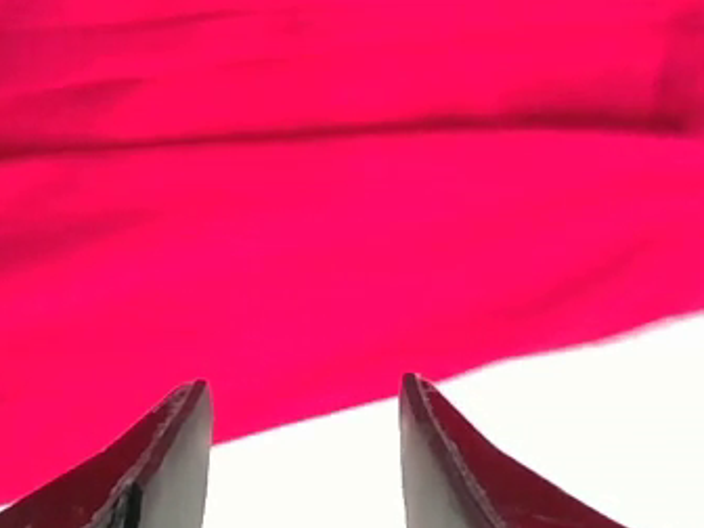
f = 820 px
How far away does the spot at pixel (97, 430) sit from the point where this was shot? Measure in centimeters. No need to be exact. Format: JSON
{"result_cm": 23}
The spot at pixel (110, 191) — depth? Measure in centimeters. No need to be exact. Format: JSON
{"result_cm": 21}
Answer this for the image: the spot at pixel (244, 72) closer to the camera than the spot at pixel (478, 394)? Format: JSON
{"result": true}
